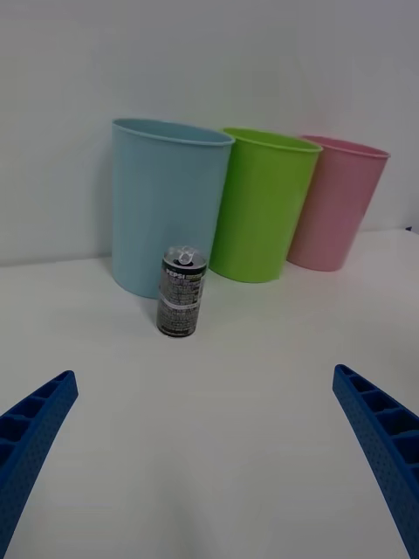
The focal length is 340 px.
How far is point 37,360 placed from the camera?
36.3 cm

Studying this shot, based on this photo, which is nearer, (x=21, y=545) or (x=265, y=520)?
(x=21, y=545)

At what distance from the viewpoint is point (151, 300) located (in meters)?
0.499

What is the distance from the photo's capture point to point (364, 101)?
2.253 ft

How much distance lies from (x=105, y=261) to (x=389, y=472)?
1.751ft

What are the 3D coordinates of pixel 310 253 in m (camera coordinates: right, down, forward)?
(0.194, -0.052, 0.651)

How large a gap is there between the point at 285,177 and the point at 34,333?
1.284 feet

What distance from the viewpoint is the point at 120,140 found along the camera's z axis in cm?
41.4

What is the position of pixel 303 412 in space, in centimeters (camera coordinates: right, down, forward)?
(9.7, 13.3, 34.7)

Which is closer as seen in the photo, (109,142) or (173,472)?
(173,472)

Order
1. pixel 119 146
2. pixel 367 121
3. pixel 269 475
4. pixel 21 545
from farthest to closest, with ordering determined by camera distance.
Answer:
pixel 367 121, pixel 119 146, pixel 269 475, pixel 21 545

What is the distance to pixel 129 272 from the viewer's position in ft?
1.609

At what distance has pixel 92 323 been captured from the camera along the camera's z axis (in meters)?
0.433

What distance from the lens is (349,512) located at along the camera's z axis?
26.6 centimetres

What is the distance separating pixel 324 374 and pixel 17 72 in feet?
1.697

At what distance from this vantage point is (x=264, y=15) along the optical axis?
51.2cm

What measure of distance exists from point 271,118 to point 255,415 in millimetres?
505

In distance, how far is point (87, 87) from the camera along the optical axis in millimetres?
453

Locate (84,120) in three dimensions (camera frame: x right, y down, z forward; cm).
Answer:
(-17.1, -22.1, 47.0)

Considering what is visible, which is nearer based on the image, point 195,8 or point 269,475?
point 269,475

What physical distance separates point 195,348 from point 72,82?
37.7 centimetres

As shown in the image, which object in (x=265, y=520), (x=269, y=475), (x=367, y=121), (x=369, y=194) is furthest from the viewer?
(x=367, y=121)

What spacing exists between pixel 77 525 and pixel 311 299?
44.4cm
